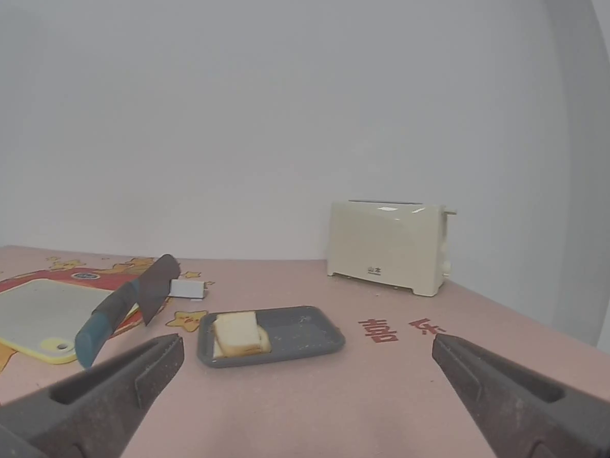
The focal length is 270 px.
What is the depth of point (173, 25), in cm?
58.0
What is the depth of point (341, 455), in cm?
14.1
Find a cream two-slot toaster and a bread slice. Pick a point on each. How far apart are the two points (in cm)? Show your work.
Cream two-slot toaster: pixel (377, 240), depth: about 48.0 cm
Bread slice: pixel (240, 336), depth: about 25.9 cm
Offset across the image: about 21.2 cm
Depth offset = 48.0 - 25.9 = 22.1 cm
Straight-line distance = sqrt(offset across the image^2 + depth offset^2) = sqrt(21.2^2 + 22.1^2) = 30.6 cm
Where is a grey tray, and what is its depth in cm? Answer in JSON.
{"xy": [301, 330], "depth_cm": 31.3}
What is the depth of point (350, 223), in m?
0.512
